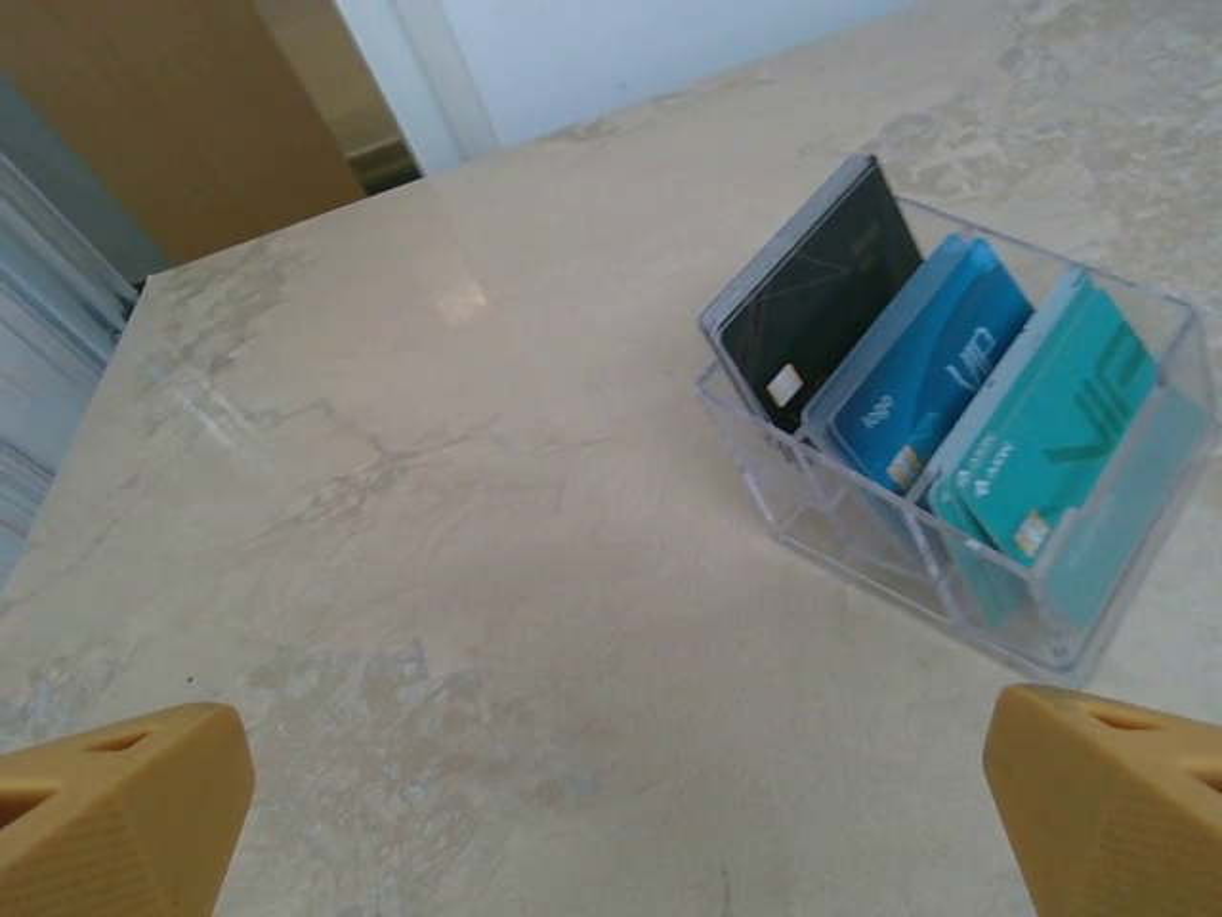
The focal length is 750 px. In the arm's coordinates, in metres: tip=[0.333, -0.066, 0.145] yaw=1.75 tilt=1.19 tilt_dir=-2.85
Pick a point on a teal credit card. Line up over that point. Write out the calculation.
Teal credit card: at (1041, 453)
Where the gripper would land: (745, 915)
Gap right in the image: about 0.097 m
Gap up in the image: about 0.096 m
Image right, in the arm's axes = (cos(yaw), sin(yaw)) = (cos(1.75), sin(1.75)) = (-0.178, 0.984)
Image up, in the arm's axes = (-sin(yaw), cos(yaw)) = (-0.984, -0.178)
Move = gap right * image right + gap up * image up = 0.097 * (-0.178, 0.984) + 0.096 * (-0.984, -0.178) = (-0.112, 0.078) m
Goal = tip + move = (0.333, -0.066) + (-0.112, 0.078) = (0.221, 0.012) m
Length of the move = sqrt((-0.112)^2 + 0.078^2) = 0.136 m
Lined up already (within 0.02 m)? 0.136 >= 0.02, so no
